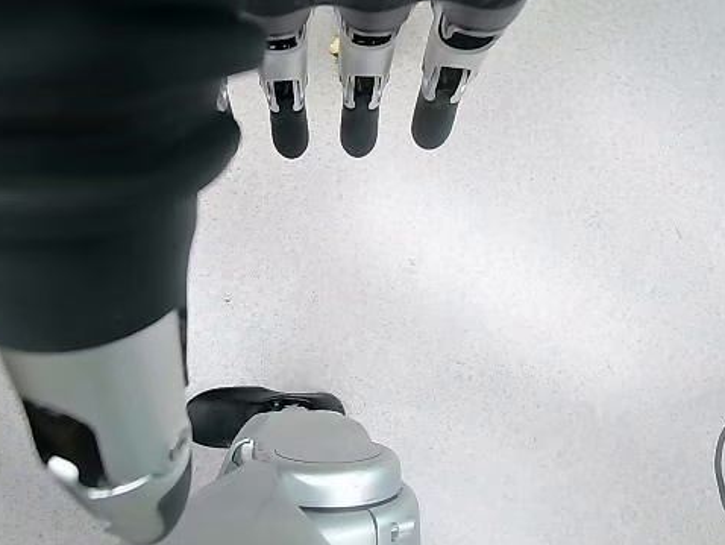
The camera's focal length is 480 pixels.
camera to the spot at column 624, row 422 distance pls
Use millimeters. 611 mm.
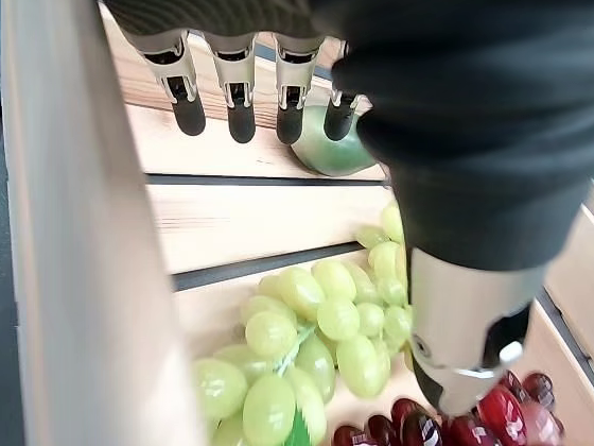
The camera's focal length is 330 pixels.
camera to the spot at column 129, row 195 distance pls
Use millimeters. 71 mm.
